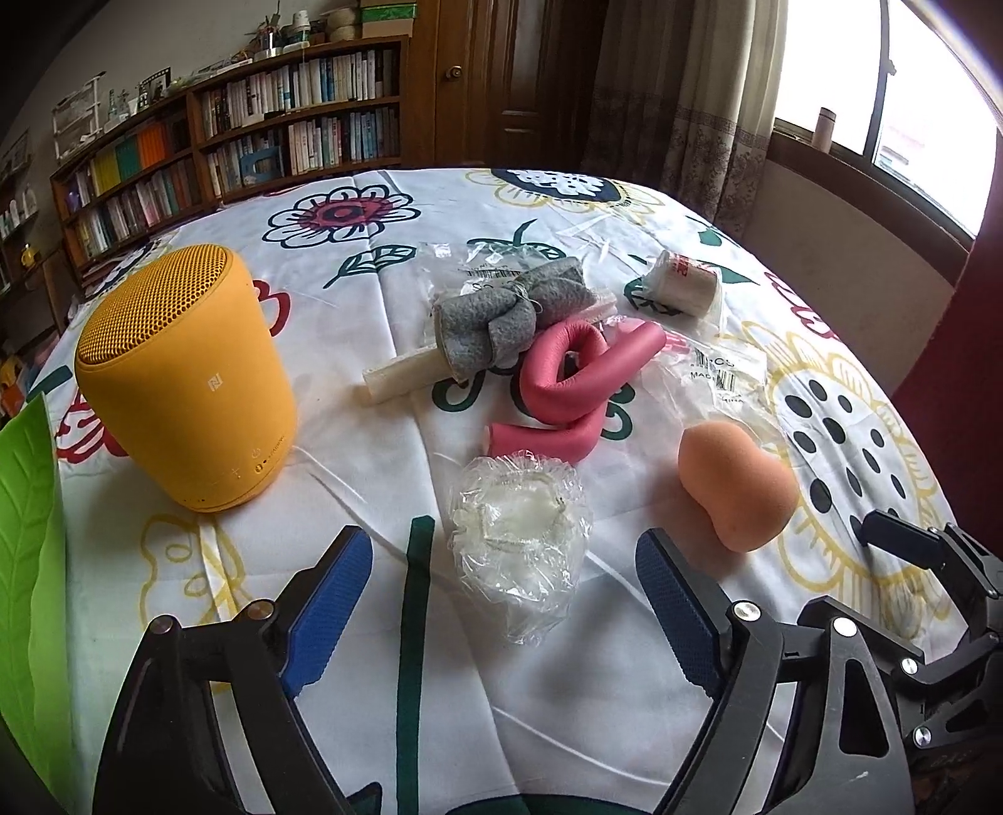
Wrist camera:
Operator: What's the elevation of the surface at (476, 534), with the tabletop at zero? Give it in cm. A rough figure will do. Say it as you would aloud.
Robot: Three centimetres
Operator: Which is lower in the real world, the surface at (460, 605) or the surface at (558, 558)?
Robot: The surface at (460, 605)
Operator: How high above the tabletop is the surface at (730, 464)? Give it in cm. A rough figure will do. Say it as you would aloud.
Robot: Three centimetres
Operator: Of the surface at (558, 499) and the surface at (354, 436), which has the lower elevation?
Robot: The surface at (354, 436)
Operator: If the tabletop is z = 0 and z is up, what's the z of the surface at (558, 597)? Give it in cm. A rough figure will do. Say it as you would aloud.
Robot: Two centimetres
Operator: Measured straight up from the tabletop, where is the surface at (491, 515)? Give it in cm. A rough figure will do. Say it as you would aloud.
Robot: Three centimetres
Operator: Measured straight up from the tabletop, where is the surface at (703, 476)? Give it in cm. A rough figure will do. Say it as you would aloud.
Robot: Two centimetres
